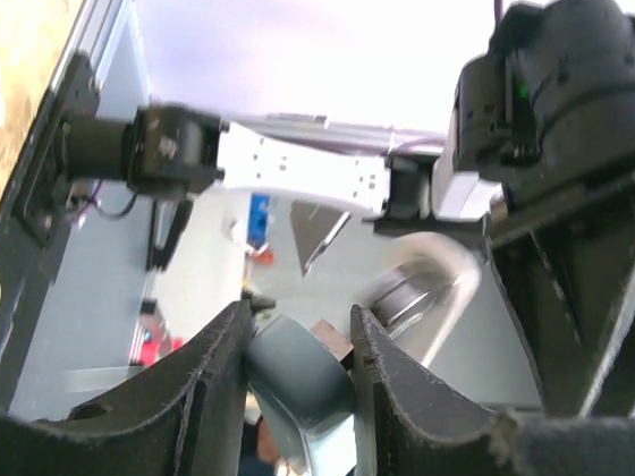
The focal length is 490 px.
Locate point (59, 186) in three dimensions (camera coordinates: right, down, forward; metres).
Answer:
(-0.242, -0.048, 0.459)

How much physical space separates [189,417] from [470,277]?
111 millimetres

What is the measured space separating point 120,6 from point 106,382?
51.2 cm

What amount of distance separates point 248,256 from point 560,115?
2943mm

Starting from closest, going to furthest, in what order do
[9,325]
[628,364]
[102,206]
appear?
[628,364], [9,325], [102,206]

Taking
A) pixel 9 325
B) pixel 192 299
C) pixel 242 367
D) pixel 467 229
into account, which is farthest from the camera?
pixel 192 299

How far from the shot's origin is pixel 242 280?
9.691 ft

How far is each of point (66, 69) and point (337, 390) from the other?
1.616 ft

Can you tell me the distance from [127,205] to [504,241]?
62.9 cm

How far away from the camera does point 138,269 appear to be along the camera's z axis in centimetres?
84.4

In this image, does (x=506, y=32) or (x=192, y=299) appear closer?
(x=506, y=32)

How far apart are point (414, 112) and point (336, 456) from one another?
78.9 centimetres

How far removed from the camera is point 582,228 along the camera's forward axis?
200 mm

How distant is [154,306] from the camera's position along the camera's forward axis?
2.922ft

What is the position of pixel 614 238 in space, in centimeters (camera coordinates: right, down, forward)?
(11.7, 0.0, 18.8)

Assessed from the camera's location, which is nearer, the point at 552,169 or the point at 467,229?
the point at 552,169

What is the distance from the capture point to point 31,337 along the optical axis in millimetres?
444

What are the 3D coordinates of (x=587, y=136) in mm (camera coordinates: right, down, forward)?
(118, -44, 209)

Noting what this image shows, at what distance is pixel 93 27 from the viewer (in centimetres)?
54.1

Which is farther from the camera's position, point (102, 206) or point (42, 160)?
point (102, 206)

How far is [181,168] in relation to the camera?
448mm

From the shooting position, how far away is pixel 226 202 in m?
2.945

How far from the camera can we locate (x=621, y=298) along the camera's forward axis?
0.180m
